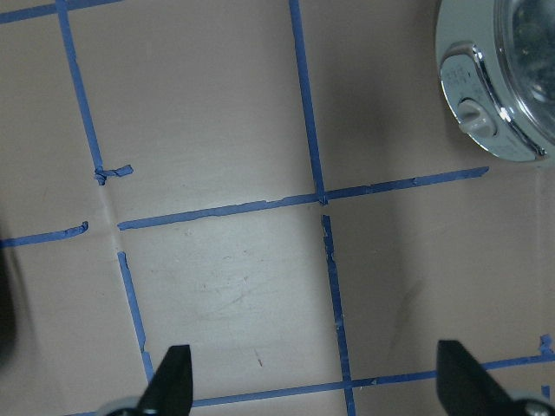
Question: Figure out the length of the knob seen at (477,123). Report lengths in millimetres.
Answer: 39 mm

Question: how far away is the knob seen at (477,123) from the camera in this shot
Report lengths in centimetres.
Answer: 34.8 cm

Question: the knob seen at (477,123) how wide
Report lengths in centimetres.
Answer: 2.6 cm

